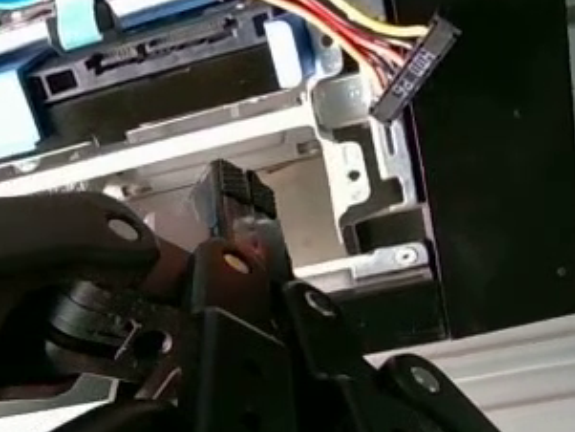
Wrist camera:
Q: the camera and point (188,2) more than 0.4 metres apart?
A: No.
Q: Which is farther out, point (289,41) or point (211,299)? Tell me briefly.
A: Farther: point (289,41)
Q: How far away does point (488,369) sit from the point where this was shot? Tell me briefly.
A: Point (488,369) sits about 0.428 metres away.
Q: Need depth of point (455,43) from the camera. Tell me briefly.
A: The camera is 0.180 metres from point (455,43).
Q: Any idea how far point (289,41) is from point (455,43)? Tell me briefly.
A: Somewhere around 0.038 metres.
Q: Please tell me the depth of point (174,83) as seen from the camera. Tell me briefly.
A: Roughly 0.203 metres from the viewpoint.
